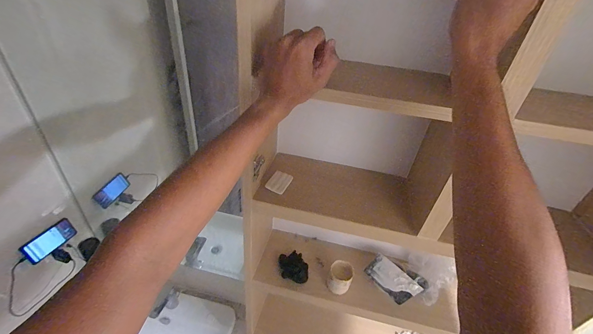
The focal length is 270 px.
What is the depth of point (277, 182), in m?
0.630
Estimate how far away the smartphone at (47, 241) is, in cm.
101.1
